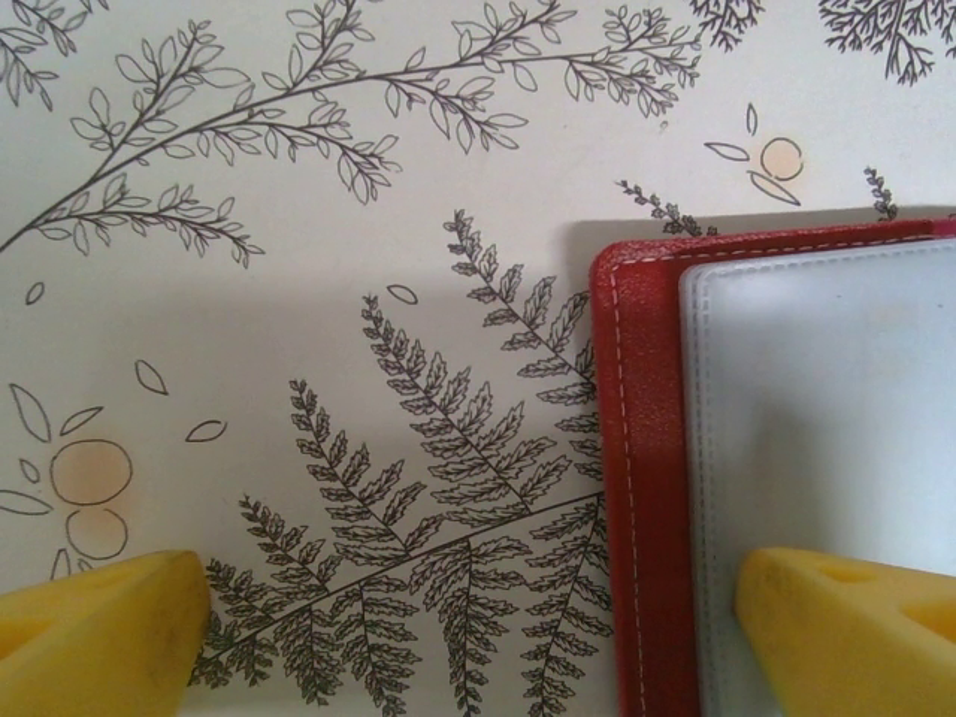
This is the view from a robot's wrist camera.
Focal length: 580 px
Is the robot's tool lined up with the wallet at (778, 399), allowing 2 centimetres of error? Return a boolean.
false
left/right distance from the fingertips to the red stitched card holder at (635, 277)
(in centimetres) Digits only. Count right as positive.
2.1
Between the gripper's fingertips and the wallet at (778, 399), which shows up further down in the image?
the gripper's fingertips
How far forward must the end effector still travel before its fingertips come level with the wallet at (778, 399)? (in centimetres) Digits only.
0.8
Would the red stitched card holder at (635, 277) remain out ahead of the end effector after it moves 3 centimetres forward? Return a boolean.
false
